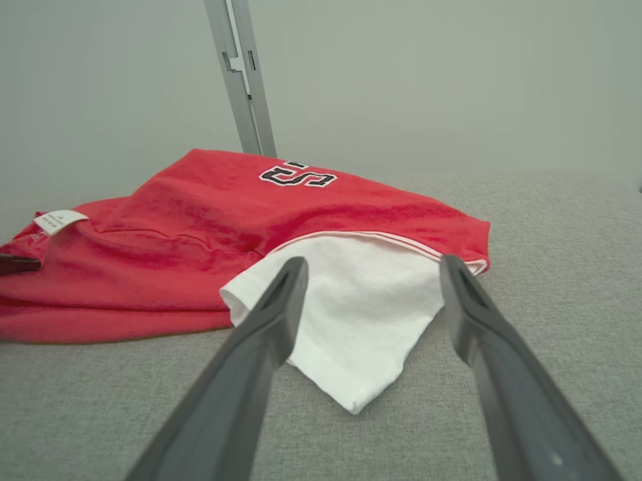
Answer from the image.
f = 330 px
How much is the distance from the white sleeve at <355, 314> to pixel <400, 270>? Straight line: 40 millimetres.
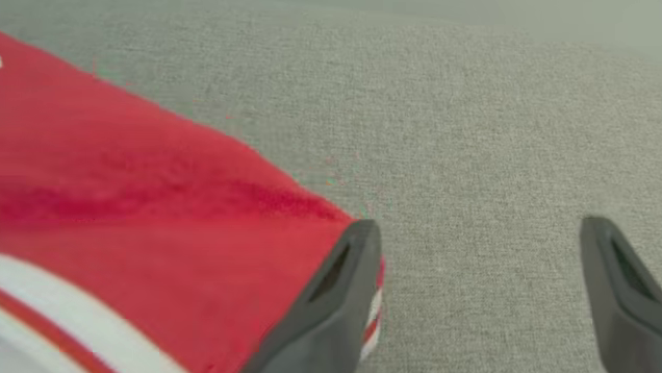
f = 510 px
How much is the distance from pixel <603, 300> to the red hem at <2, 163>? Straight line: 158 millimetres.
